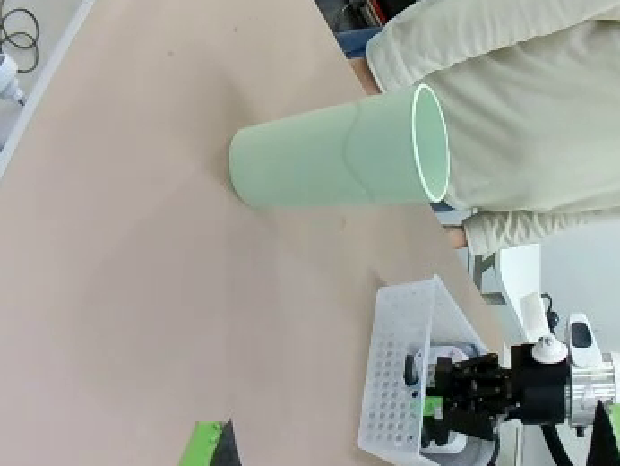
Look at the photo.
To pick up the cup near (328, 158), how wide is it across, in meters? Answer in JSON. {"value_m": 0.074}
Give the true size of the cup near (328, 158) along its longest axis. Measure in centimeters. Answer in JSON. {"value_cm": 17.3}
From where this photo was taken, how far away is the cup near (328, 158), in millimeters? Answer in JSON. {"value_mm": 461}
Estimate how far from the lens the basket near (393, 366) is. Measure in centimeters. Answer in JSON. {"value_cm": 70.9}
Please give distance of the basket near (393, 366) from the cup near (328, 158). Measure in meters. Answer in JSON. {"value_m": 0.320}
